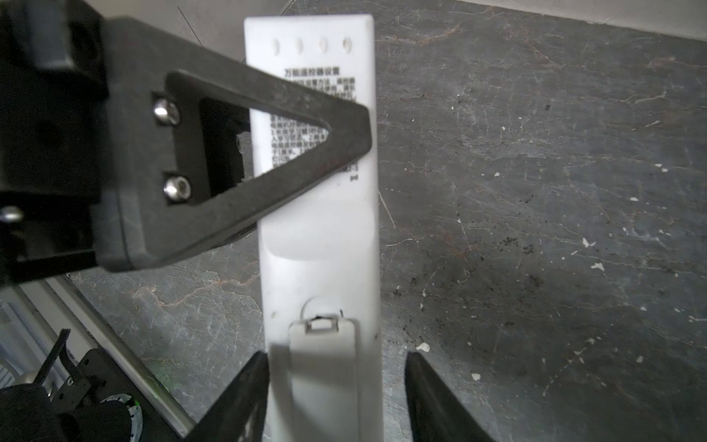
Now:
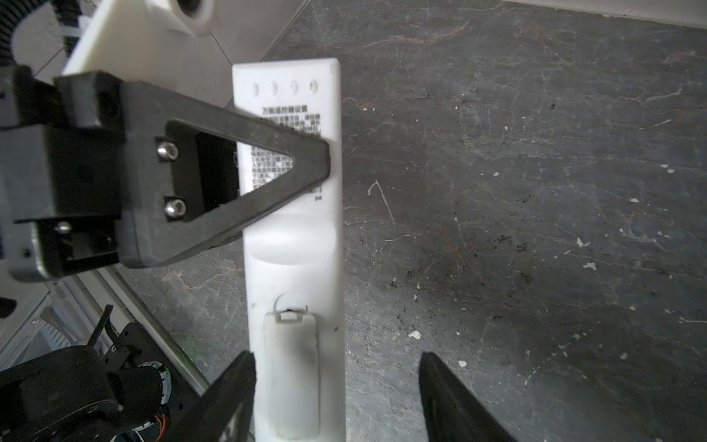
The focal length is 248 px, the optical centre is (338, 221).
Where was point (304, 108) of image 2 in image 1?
[336, 71]
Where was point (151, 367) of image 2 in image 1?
[117, 402]
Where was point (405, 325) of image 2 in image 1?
[412, 337]
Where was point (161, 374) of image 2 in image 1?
[130, 409]
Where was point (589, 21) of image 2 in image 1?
[575, 27]
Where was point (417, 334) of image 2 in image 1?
[425, 346]
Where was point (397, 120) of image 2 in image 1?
[393, 120]
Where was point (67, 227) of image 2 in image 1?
moved
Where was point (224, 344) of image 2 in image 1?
[207, 368]
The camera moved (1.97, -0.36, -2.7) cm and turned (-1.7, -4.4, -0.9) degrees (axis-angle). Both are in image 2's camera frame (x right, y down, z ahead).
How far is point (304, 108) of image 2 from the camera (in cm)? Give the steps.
Same point in image 1: (336, 71)
Lens distortion: small, but non-square pixels can throw off triangulation
Depth by eye ~ 10.8 cm
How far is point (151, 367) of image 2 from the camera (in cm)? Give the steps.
Same point in image 1: (117, 402)
Lens distortion: small, but non-square pixels can throw off triangulation
Depth by eye ~ 32.1 cm
